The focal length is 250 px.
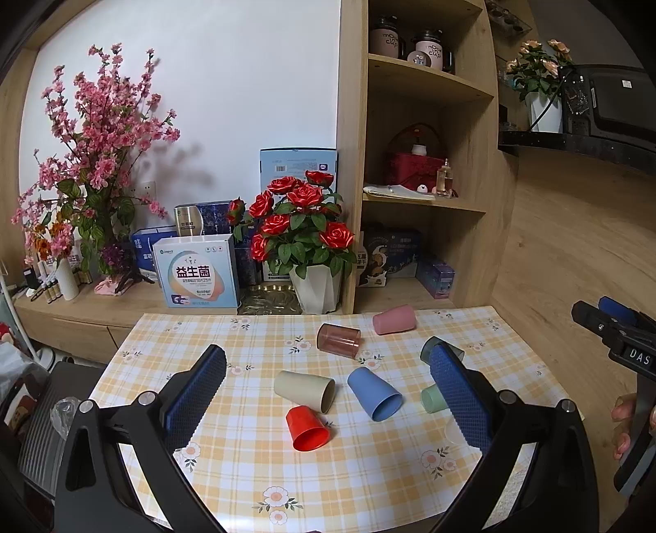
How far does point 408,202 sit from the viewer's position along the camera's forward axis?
0.578 meters

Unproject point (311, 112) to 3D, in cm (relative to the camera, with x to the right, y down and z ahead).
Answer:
(-5.5, -60.8, 82.6)

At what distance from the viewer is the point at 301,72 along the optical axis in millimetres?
747

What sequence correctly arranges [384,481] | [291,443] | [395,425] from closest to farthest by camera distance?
1. [384,481]
2. [291,443]
3. [395,425]

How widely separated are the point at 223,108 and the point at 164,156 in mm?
316

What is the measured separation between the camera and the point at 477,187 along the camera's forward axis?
0.679 meters

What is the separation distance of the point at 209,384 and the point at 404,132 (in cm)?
95.4

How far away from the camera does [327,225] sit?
0.601 meters

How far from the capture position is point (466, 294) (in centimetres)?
77.9

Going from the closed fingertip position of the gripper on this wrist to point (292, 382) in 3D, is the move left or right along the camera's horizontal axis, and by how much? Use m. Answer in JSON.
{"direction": "left", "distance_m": 0.062}

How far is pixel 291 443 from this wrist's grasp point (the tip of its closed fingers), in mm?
363

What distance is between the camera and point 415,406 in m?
0.444

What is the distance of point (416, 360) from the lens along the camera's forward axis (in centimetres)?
57.3

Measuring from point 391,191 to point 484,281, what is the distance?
482mm

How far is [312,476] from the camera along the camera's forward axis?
0.311 metres

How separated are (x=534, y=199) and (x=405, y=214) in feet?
1.789

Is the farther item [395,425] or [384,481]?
[395,425]

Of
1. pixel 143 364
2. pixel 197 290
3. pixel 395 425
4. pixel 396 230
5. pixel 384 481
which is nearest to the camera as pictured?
pixel 384 481

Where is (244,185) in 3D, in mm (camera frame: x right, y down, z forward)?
(-324, -344, 919)

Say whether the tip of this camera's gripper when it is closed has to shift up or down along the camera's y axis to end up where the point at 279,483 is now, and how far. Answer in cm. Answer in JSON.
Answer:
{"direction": "down", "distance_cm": 30.2}

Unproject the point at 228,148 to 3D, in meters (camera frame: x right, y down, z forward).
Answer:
(-0.381, -0.482, 0.848)

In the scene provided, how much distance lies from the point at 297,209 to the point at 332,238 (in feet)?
0.350

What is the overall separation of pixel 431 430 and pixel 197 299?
77.8cm

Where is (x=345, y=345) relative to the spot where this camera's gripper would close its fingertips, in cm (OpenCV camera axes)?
(4.4, 13.4, 43.0)

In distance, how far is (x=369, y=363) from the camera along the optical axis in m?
0.568

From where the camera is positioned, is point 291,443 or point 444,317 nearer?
point 291,443
